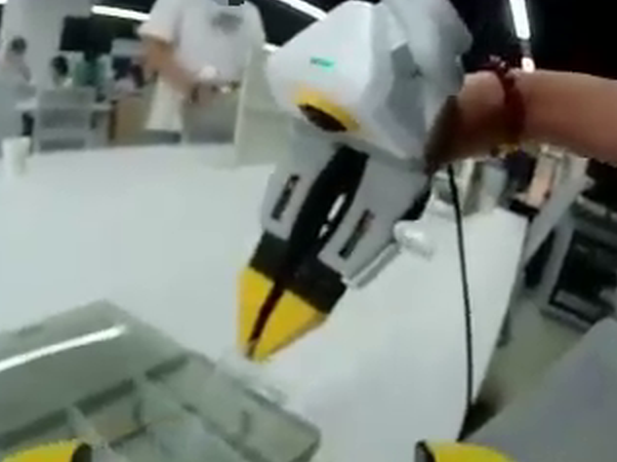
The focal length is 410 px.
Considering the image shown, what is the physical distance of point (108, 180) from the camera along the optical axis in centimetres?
82.7

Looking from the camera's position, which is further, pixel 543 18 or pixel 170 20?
pixel 543 18

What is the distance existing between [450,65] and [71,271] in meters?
0.453

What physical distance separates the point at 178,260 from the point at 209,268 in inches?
1.72

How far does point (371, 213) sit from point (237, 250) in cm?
42.0

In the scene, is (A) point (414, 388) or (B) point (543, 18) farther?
(B) point (543, 18)

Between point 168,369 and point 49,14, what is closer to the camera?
point 168,369

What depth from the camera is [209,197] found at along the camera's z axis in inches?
32.89

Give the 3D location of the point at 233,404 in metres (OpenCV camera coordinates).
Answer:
(-0.047, 0.113, 0.251)

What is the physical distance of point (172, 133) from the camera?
1587mm

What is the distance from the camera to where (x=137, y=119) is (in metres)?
4.043

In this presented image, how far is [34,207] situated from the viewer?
59.8 centimetres

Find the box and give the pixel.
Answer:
[170,459]

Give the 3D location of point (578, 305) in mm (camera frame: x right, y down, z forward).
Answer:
(2046, 485, 2583)

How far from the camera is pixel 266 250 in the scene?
219mm

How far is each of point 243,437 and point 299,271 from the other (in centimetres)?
10.6

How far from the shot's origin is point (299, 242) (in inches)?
8.69

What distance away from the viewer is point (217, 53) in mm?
1574

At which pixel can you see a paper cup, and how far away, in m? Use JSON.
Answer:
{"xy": [16, 156], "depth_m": 0.756}
